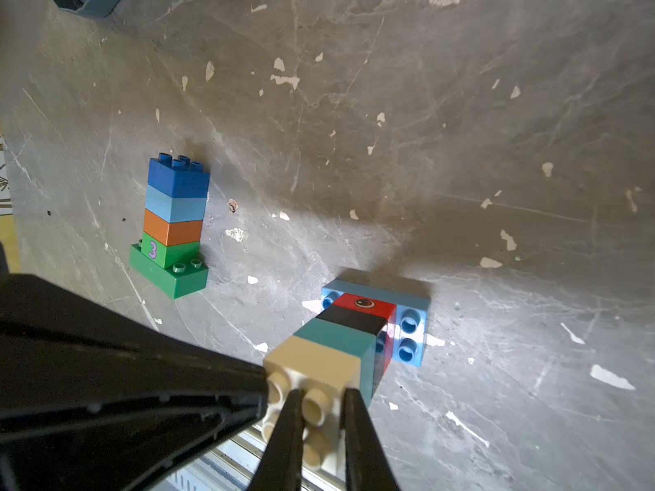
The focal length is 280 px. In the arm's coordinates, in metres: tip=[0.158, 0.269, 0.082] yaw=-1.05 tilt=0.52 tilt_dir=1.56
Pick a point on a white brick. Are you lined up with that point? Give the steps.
White brick: at (312, 369)
Where the gripper would land: (320, 404)
Gap right in the image ≈ 0.000 m
Gap up in the image ≈ 0.016 m
Image right, in the arm's axes = (cos(yaw), sin(yaw)) = (cos(-1.05), sin(-1.05)) = (0.498, -0.867)
Image up, in the arm's axes = (-sin(yaw), cos(yaw)) = (0.867, 0.498)
Move = gap right * image right + gap up * image up = 0.000 * (0.498, -0.867) + 0.016 * (0.867, 0.498) = (0.014, 0.008) m
Goal = tip + move = (0.158, 0.269) + (0.014, 0.008) = (0.172, 0.277) m
Distance to move = sqrt(0.014^2 + 0.008^2) = 0.016 m
Lined up (within 0.02 m)? 0.016 < 0.02, so yes
